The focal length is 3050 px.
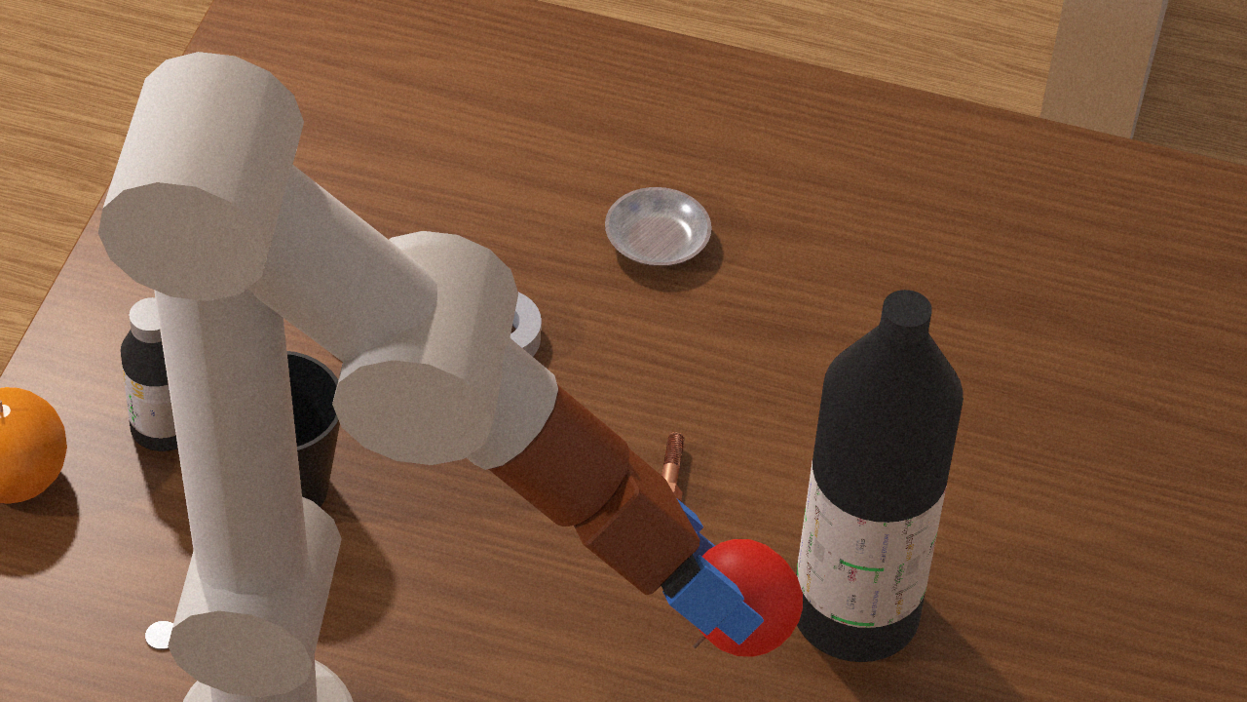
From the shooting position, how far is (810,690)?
2.042 m

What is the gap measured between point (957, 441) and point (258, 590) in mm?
600

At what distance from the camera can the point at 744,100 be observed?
2405mm

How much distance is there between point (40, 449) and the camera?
207.4 cm

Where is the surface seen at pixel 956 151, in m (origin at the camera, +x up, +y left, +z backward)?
(0.155, -0.259, -2.378)

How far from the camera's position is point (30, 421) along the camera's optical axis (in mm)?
2075

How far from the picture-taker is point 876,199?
2.341 metres

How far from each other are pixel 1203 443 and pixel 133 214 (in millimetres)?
941

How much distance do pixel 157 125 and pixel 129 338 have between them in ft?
1.813

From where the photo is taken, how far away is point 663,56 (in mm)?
2434

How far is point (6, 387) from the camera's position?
2103mm

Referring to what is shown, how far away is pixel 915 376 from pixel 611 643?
324mm

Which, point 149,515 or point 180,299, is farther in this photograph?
point 149,515

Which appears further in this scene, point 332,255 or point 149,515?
point 149,515

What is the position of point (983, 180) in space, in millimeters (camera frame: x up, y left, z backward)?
(131, -278, -2359)

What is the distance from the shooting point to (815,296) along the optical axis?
2.273m

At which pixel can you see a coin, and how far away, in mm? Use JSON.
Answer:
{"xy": [159, 635], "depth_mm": 2047}

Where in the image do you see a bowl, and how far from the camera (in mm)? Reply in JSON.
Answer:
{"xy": [658, 226], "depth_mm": 2307}

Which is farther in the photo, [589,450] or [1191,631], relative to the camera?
[1191,631]
